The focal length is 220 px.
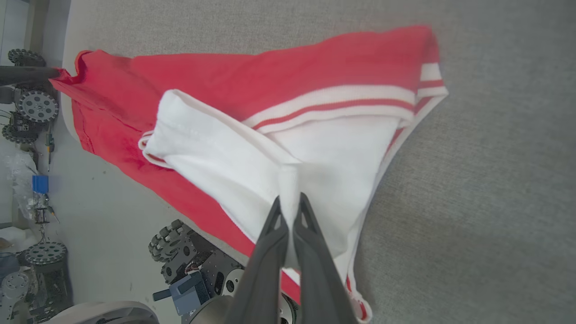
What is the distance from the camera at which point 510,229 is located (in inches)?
3.95

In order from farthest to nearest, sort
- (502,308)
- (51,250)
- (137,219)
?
(51,250) > (137,219) > (502,308)

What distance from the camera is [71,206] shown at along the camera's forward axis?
1.368 metres

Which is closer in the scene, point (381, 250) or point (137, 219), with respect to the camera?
point (381, 250)

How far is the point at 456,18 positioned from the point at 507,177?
83 millimetres

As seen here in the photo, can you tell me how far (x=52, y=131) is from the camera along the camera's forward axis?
147.3 centimetres

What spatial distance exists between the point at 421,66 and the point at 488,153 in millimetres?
54

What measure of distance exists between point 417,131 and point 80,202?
1.767 metres

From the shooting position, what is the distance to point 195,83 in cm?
18.6

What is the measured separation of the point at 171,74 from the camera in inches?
8.15

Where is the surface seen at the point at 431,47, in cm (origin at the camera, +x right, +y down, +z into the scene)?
(7.5, -6.9, 11.1)

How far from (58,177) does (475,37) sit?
7.030 ft

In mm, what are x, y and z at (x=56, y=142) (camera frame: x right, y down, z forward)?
(-1560, -257, 1440)

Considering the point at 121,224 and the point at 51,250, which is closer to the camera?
the point at 121,224

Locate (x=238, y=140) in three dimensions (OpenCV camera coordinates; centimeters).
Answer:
(-3.0, -2.4, 13.4)

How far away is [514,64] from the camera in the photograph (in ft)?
0.318

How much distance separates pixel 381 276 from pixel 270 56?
0.162 metres

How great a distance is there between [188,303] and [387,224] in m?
0.613

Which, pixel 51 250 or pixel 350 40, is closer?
pixel 350 40

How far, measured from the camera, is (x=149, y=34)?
0.835 ft

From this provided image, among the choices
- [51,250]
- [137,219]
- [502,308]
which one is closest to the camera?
[502,308]

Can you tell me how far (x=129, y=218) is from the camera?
1035 mm

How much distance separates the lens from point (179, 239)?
22.24 inches
